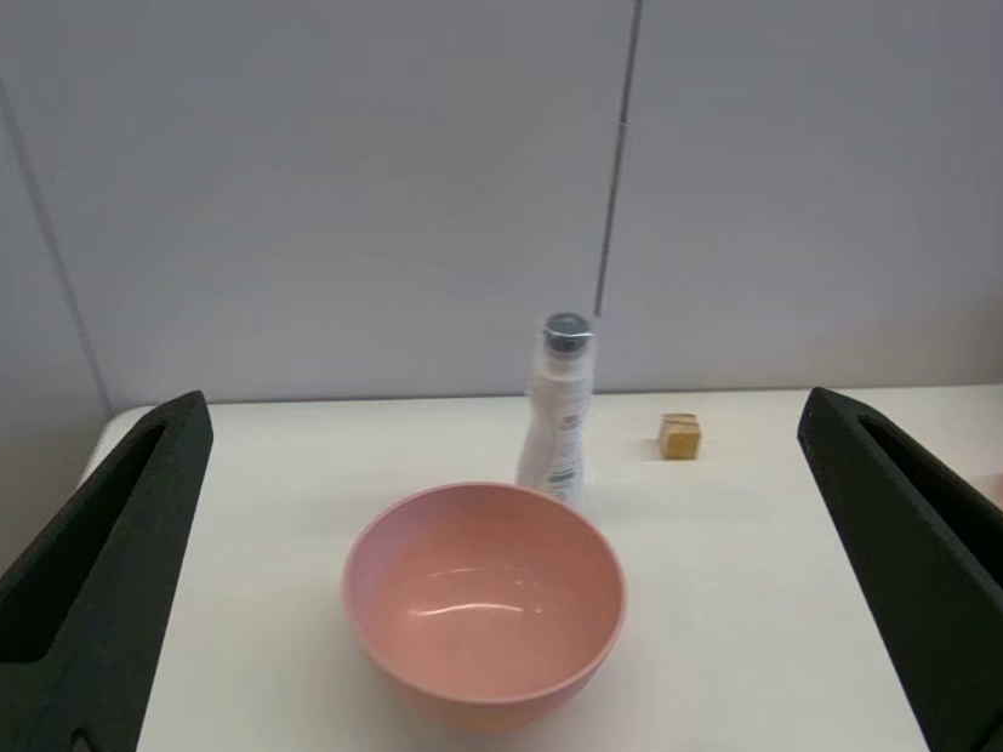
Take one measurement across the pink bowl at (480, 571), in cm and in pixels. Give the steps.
Physical size ≈ 13.7 cm
Edge pixels: (399, 682), (571, 510)
Apparent size = √((571 − 399)² + (682 − 510)²) = 243 px
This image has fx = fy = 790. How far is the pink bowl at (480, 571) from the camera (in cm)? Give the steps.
Depth = focal length × physical size ÷ apparent size = 790 × 13.7 ÷ 243 = 44.5 cm
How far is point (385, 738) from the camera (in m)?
0.42
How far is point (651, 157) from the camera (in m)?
0.54
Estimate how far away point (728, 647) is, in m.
0.47
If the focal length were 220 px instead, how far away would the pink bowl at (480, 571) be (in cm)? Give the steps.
Depth = focal length × physical size ÷ apparent size = 220 × 13.7 ÷ 243 = 12.4 cm
